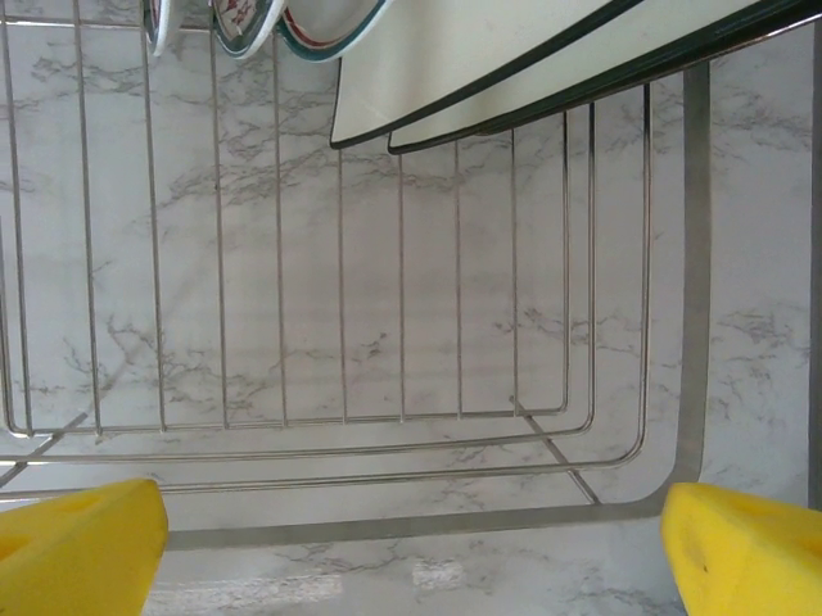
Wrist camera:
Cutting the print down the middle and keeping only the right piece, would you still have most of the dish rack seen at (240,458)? No.
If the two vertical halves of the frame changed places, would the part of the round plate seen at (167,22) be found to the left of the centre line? No.
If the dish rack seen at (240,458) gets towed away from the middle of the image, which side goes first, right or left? Left.
